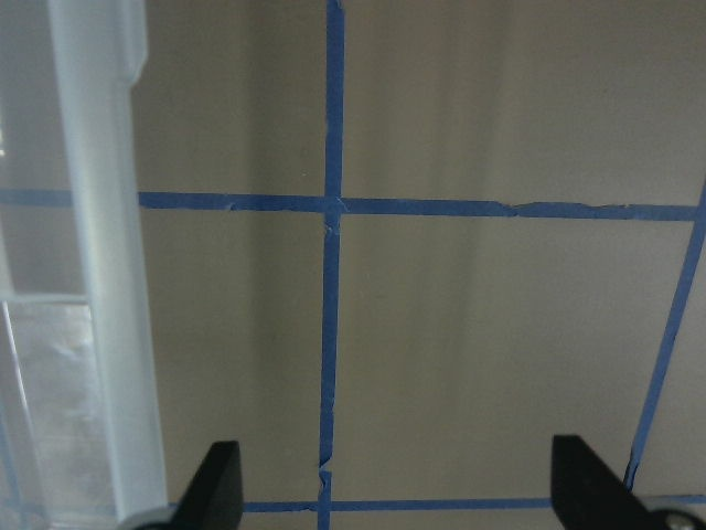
**Length of the straight line joining the spot at pixel [186, 101] and the spot at pixel [402, 141]? [mm]**
approximately 125 millimetres

**Depth of the spot at pixel [479, 501] from the viewer? [mm]**
approximately 407 millimetres

**What's the straight distance from the spot at pixel [585, 497] over to the spot at pixel [566, 377]? [mm]**
approximately 265 millimetres

**What's the camera's distance to the spot at pixel [186, 101]? [mm]**
approximately 289 millimetres

**What's the depth of the spot at pixel [585, 497] in this frame? [mm]**
approximately 123 millimetres

**Between the spot at pixel [566, 377] and the spot at pixel [402, 141], which is further from where the shot was taken?**
the spot at pixel [566, 377]

**The spot at pixel [451, 357] is how far from the camera? [mm]**
approximately 358 millimetres

**Let me know the depth of the spot at pixel [500, 28]. [mm]**
approximately 284 millimetres

